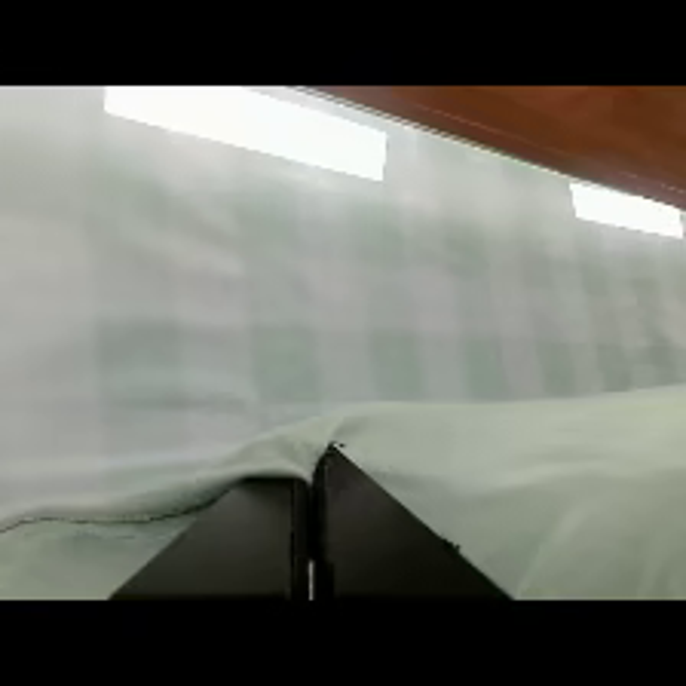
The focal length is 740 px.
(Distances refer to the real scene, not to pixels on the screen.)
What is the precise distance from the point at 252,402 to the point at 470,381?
0.509ft

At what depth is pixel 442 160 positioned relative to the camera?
46.7cm

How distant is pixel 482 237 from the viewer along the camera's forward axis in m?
0.476

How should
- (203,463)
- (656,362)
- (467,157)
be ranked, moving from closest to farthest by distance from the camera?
(203,463)
(467,157)
(656,362)

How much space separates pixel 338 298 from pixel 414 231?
81mm

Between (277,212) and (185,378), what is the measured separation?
104 millimetres

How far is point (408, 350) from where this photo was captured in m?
0.410

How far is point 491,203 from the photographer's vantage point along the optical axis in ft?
1.611

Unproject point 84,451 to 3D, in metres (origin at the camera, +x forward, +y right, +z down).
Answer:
(0.285, -0.091, 0.038)

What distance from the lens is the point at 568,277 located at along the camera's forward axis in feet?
1.737

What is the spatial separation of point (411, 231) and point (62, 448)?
242mm

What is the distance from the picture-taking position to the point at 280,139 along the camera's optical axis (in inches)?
15.09

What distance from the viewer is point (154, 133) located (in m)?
0.336

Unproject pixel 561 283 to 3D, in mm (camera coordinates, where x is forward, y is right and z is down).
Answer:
(523, 173, -51)

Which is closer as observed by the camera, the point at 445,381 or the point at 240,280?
the point at 240,280

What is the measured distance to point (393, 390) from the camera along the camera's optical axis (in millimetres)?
395

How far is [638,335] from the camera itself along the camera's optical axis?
0.576 m

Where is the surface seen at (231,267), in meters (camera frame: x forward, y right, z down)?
(0.346, -0.041, -0.041)

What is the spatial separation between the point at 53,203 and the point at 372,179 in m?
0.189

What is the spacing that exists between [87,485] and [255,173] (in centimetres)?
17.5

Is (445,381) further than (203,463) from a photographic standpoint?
Yes

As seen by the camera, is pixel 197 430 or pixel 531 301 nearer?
pixel 197 430

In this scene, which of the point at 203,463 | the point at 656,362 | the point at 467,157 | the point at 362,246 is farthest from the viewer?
the point at 656,362
